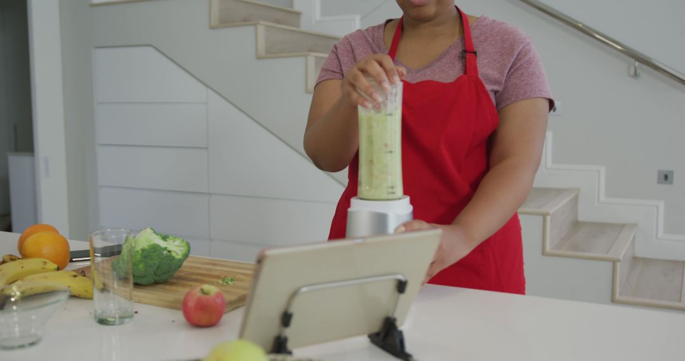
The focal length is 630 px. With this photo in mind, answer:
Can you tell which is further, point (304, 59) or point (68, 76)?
point (68, 76)

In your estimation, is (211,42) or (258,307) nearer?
(258,307)

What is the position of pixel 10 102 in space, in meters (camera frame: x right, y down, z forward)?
(-2.49, -0.59, 4.71)

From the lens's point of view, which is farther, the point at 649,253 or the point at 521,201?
the point at 649,253

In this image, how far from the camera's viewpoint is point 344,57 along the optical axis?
1376 mm

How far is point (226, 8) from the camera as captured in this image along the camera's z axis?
328cm

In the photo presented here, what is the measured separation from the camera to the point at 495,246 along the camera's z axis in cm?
132

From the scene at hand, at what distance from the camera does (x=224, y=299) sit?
104 centimetres

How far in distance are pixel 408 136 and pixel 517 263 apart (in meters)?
0.37

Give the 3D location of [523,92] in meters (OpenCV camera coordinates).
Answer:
(0.36, -0.18, 1.25)

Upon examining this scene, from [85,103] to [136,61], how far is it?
1.44 ft

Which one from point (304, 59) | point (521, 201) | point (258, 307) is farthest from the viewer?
point (304, 59)

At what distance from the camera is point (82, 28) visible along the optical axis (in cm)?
346

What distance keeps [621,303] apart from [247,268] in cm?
186

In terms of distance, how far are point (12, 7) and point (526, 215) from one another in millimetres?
3999

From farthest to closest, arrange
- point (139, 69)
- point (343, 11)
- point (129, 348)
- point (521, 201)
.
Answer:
point (343, 11), point (139, 69), point (521, 201), point (129, 348)

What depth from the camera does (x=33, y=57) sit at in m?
3.31

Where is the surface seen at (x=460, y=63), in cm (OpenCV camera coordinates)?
(25, -25, 132)

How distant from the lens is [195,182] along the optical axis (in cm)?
327

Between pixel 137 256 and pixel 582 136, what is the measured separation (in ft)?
9.98

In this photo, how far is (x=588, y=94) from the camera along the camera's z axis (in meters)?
3.54

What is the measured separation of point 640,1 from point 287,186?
2.18 m

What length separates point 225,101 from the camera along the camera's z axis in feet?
10.2
